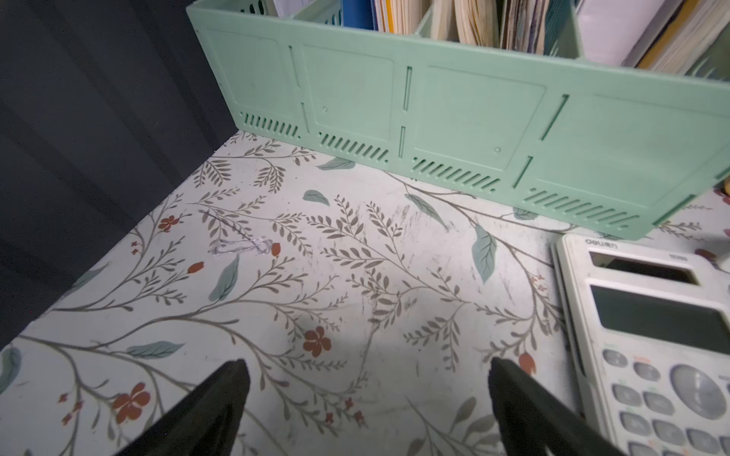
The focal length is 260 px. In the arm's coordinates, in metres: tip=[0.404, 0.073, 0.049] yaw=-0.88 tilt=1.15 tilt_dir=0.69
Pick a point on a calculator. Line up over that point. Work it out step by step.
Calculator: at (645, 300)
Where the gripper would land: (365, 389)
Gap right in the picture ≈ 0.142 m
Gap up in the picture ≈ 0.033 m
Picture right, in the arm's axes = (cos(yaw), sin(yaw)) = (cos(-0.88), sin(-0.88)) = (0.637, -0.771)
Picture up, in the arm's axes = (-sin(yaw), cos(yaw)) = (0.771, 0.637)
Move = gap right × picture right + gap up × picture up = 0.142 × (0.637, -0.771) + 0.033 × (0.771, 0.637) = (0.116, -0.088) m
Target = tip + move = (0.404, 0.073) + (0.116, -0.088) = (0.520, -0.015) m
Length of the move = √(0.116² + (-0.088)²) = 0.146 m
Lined up before moving (within 0.02 m)? 0.146 ≥ 0.02, so no
